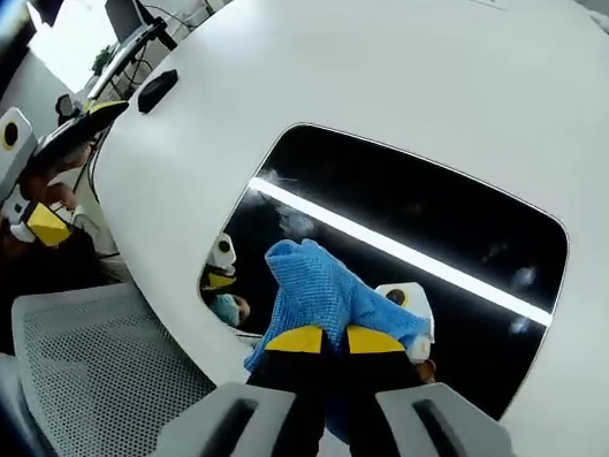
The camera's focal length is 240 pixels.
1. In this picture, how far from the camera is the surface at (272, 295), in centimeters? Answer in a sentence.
The surface at (272, 295) has a depth from the camera of 15.0 centimeters.
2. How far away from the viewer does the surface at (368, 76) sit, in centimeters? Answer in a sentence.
Relative to the camera, the surface at (368, 76) sits at a depth of 18.5 centimeters.
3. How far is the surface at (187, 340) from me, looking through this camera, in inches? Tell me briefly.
The surface at (187, 340) is at a depth of 6.6 inches.
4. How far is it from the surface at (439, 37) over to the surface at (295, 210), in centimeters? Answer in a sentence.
A straight line from the surface at (439, 37) to the surface at (295, 210) would be 25.4 centimeters long.
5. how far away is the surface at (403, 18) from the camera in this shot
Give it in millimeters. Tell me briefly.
The surface at (403, 18) is at a depth of 204 millimeters.
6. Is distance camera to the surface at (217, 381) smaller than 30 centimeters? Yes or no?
yes
